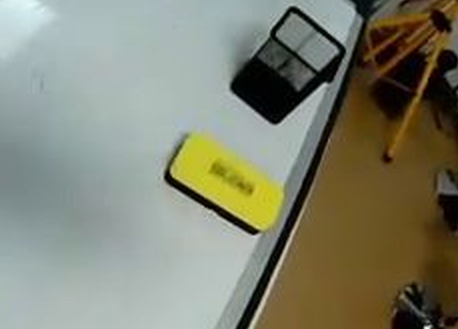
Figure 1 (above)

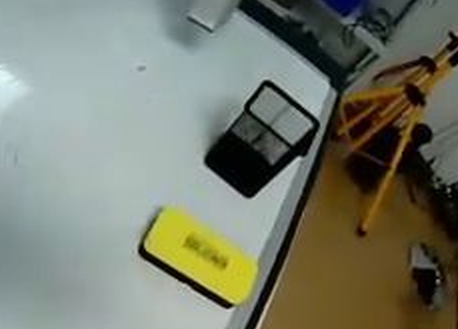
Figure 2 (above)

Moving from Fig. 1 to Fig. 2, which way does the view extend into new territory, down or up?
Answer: Up.
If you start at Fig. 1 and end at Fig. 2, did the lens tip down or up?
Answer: Up.
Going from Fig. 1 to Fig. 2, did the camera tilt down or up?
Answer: Up.
